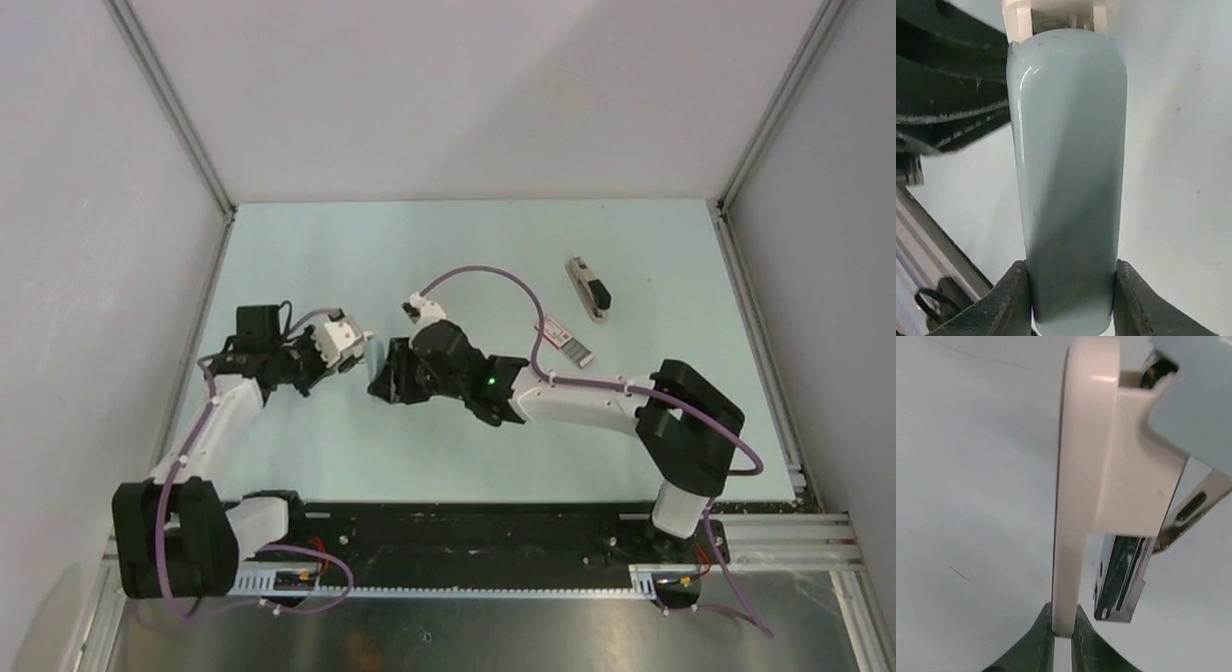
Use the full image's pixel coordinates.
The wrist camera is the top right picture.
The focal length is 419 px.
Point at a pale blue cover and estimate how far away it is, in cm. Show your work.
Pixel: (1068, 168)
Edges: (1018, 188), (1121, 180)
Size in the image = √((1121 − 1018)² + (188 − 180)²) = 103 px
Physical size ≈ 2.9 cm
Distance from the camera = focal length × physical size ÷ size in the image = 419 × 2.9 ÷ 103 = 11.8 cm
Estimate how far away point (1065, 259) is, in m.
0.127
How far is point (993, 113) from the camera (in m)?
0.196
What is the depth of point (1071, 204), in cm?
11.8
